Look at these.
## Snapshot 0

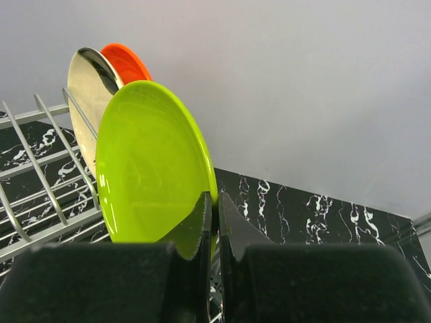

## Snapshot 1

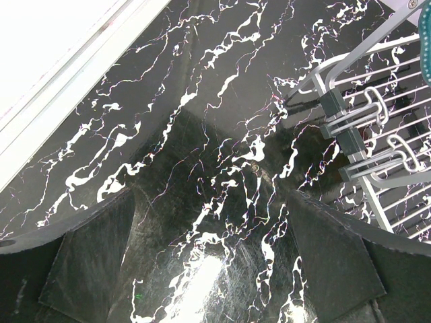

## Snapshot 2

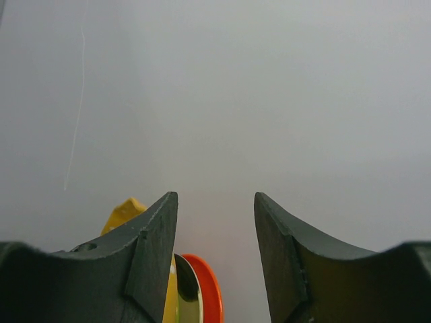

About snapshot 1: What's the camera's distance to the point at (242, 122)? The camera is 38.6 centimetres from the point at (242, 122).
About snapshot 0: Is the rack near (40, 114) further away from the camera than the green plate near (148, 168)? yes
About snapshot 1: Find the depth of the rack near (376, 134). Somewhere near 43.1 centimetres.
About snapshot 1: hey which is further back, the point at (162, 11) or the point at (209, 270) The point at (162, 11) is further.
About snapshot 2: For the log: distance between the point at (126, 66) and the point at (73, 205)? Estimated: 24.8 centimetres.
